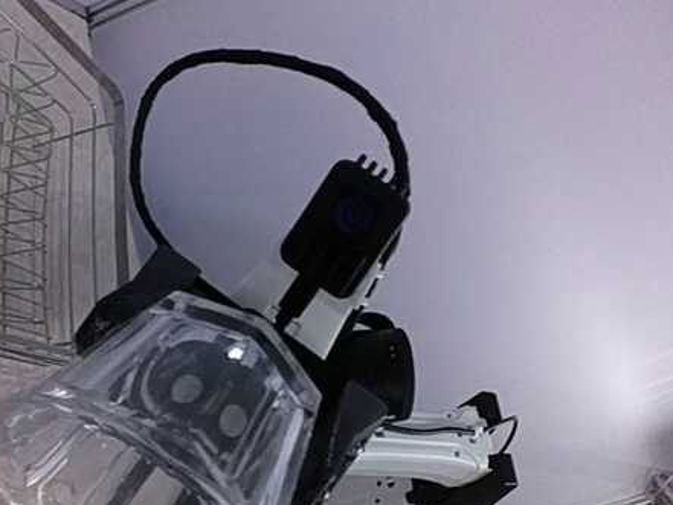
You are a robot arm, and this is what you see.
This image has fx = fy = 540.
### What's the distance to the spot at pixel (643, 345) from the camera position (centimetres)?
75.2

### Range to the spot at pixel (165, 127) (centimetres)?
80.2

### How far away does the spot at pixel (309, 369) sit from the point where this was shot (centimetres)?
21.2

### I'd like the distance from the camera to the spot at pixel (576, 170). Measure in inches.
29.2

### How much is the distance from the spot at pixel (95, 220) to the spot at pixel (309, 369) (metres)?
0.516

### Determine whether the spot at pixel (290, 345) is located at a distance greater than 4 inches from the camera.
yes

